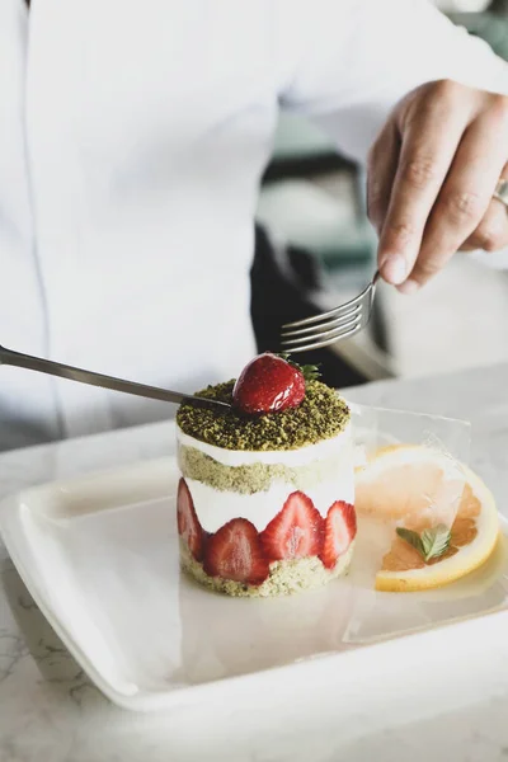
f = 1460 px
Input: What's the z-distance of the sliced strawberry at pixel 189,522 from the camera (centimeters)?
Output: 57.7
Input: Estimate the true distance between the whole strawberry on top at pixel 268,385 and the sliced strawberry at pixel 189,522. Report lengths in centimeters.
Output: 6.5
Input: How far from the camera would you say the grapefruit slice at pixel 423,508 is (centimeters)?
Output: 59.8
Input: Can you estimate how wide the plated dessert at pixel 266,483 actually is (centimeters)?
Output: 6.6
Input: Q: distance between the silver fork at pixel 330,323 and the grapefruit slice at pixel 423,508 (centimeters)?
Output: 9.8
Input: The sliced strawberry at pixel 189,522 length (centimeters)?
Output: 3.3
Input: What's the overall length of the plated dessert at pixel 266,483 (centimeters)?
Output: 9.2
